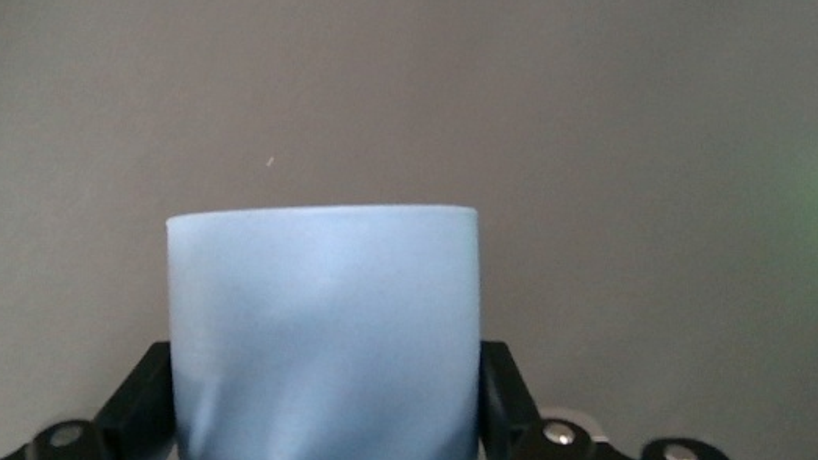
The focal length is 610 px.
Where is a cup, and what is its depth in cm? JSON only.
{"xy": [324, 321], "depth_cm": 11.6}
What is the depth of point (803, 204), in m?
0.55
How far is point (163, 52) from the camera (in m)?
0.51
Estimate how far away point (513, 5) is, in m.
0.50
